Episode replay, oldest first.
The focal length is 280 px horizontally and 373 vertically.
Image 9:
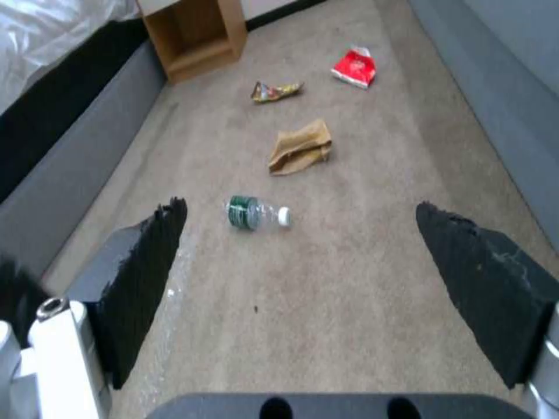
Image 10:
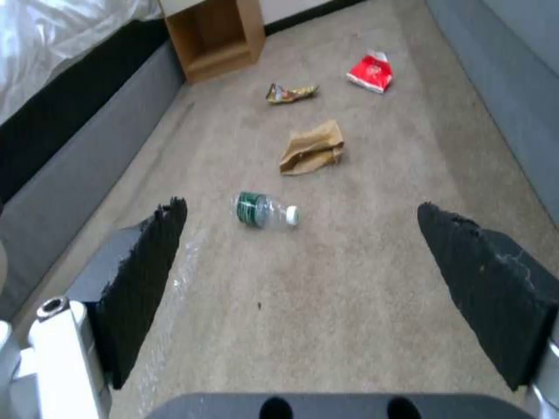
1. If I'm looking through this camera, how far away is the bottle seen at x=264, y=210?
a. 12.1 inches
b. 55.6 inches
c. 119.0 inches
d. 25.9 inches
d
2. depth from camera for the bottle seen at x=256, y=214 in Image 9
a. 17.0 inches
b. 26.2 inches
b
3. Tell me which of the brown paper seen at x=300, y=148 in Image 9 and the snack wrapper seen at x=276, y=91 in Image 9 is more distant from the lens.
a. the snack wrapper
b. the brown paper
a
